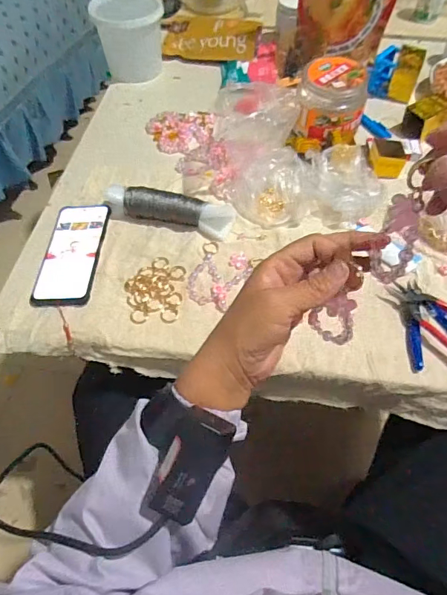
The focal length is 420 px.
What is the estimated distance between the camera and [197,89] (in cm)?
78.6

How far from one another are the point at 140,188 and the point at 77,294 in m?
0.17

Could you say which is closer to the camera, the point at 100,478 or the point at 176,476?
the point at 176,476

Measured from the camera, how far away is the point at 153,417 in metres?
0.31

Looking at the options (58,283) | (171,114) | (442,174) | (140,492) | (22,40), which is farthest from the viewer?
(22,40)

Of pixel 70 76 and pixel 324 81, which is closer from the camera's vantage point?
pixel 324 81

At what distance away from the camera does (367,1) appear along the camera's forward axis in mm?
730

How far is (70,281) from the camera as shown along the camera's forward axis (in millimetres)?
533

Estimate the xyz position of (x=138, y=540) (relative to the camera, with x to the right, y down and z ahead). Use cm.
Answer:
(-5.6, 16.1, 27.7)

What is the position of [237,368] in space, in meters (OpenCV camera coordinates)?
(0.010, 0.051, 0.303)

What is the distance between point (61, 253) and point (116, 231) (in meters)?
0.08

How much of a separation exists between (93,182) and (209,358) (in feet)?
1.48

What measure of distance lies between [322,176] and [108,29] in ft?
1.59

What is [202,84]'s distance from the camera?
0.79m

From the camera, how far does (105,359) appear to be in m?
0.52

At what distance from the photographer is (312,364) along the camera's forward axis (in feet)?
1.59

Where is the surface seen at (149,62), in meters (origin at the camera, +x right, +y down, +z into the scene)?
(-0.142, -0.450, 0.802)

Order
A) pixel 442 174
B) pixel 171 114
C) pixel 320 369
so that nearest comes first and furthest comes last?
1. pixel 442 174
2. pixel 320 369
3. pixel 171 114

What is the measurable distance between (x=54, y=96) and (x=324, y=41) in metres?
0.91

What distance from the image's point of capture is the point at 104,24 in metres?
0.75

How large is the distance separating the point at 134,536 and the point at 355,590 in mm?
150

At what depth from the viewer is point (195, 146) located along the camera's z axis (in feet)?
2.28

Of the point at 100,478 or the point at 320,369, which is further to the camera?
the point at 320,369
